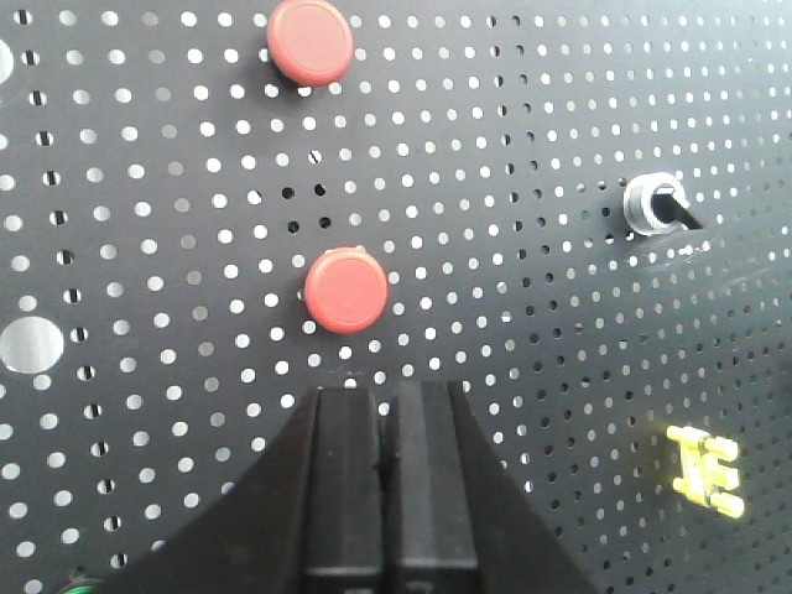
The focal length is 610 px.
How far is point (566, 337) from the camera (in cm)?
35.3
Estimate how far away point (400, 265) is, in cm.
30.7
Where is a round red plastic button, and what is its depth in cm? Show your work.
Pixel: (348, 284)
Opposite edges: (316, 320), (375, 261)
Apparent span = √((375 − 316)² + (320 − 261)²) = 83 px
Actual span ≈ 3.7 cm
Depth = focal length × actual span ÷ apparent span = 610 × 3.7 ÷ 83 = 27.2 cm
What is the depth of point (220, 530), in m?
0.069
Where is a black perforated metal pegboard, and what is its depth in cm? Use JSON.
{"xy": [177, 185], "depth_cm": 26.4}
